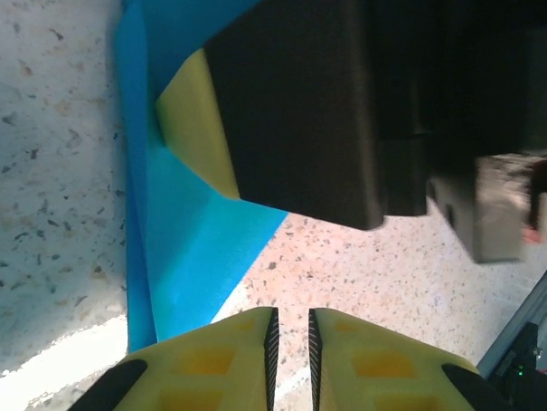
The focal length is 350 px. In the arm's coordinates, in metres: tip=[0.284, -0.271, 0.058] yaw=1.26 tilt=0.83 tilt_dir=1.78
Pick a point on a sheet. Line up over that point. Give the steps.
Sheet: pixel (194, 250)
Spot straight below the gripper: (203, 278)
Offset right in the image: about -0.003 m
Offset up in the image: about 0.012 m
Image right, in the arm's axes = (cos(yaw), sin(yaw)) = (cos(1.26), sin(1.26)) = (0.306, 0.952)
Image up, in the arm's axes = (-sin(yaw), cos(yaw)) = (-0.952, 0.306)
Move = offset right * image right + offset up * image up = -0.003 * (0.306, 0.952) + 0.012 * (-0.952, 0.306) = (-0.012, 0.001) m
Goal = tip + move = (0.284, -0.271) + (-0.012, 0.001) = (0.272, -0.270) m
Distance to move = sqrt((-0.012)^2 + 0.001^2) = 0.012 m
Already lined up (within 0.02 m)? 0.012 < 0.02, so yes
